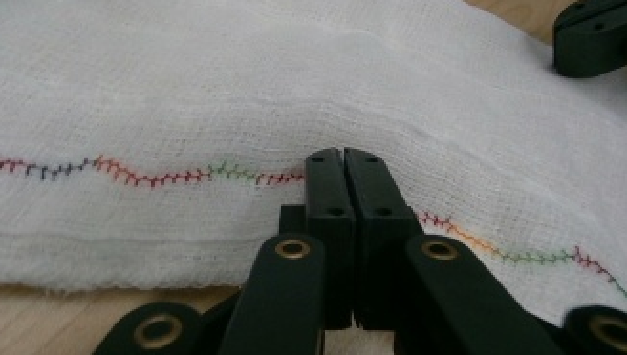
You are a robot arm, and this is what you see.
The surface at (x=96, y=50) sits 4.2in from the camera.
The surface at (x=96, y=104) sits 3.9in from the camera.
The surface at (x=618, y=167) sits 5.5in from the camera.
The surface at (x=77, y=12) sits 4.4in from the camera.
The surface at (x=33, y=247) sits 3.4in from the camera.
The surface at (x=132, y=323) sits 2.3in from the camera.
